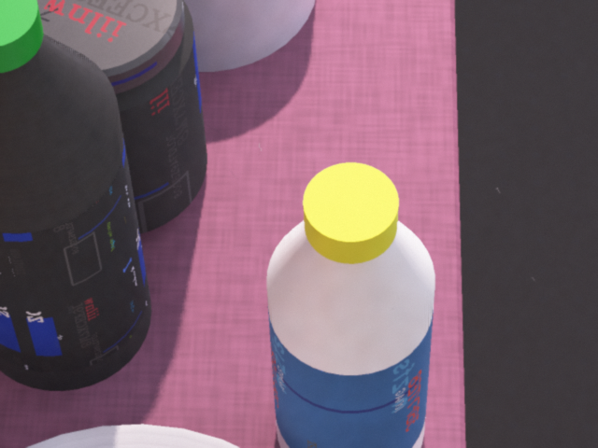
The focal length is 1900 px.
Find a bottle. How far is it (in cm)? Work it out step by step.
Position in the image: (350, 318)
Opposite edges: (268, 305), (433, 305)
Apparent size = 433 - 268 = 165 px
True size: about 5.5 cm
Depth = focal length * true size / apparent size = 1900 * 5.5 / 165 = 63.3 cm
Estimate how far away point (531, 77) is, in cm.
190.2
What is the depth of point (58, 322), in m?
0.692
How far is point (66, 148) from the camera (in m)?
0.624
